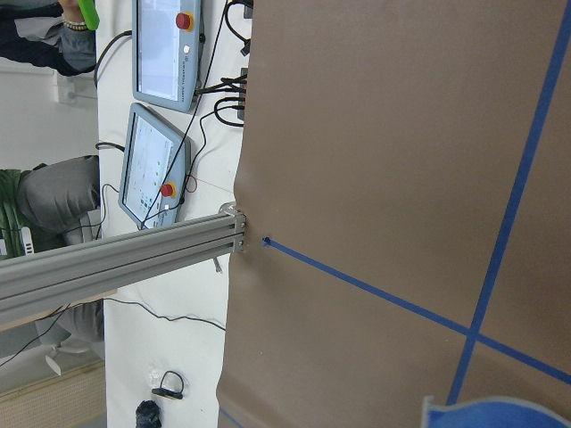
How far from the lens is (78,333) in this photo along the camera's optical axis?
1471mm

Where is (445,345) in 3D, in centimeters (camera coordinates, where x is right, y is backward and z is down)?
(19.0, -49.4, 15.9)

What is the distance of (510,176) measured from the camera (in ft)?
1.371

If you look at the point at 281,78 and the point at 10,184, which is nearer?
the point at 281,78

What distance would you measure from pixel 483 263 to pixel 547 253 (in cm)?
6.3

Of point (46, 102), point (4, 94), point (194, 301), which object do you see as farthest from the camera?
point (46, 102)

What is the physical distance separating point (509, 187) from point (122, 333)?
4.053 feet

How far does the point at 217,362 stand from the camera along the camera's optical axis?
39.23 inches

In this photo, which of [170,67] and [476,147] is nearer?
[476,147]

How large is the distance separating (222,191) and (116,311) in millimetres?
698

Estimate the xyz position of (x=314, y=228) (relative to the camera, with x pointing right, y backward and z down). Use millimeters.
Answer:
(40, -594, 23)

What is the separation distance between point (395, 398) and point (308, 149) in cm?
35.8

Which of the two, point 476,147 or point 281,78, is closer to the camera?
point 476,147

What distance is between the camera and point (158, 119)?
92.8cm

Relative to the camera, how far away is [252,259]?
69.1 cm

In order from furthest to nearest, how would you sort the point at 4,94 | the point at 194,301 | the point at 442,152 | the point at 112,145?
the point at 4,94
the point at 112,145
the point at 194,301
the point at 442,152

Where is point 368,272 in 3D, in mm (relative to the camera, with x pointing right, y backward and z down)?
(108, -548, 79)

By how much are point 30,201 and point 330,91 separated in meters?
1.215

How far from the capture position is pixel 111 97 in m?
1.103

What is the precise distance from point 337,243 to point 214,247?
19.8 cm

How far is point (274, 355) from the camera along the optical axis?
0.698 metres

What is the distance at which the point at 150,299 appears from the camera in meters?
1.156

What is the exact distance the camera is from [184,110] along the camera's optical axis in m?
0.866
